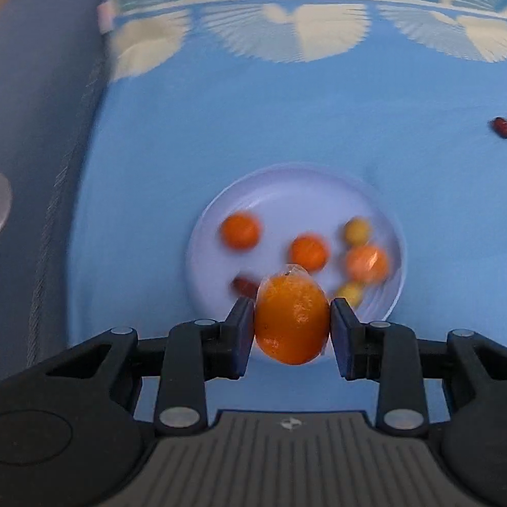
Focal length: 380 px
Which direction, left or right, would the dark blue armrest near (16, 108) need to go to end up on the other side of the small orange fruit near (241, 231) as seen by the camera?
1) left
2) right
2

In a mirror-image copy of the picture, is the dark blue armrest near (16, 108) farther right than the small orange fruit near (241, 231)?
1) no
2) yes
2

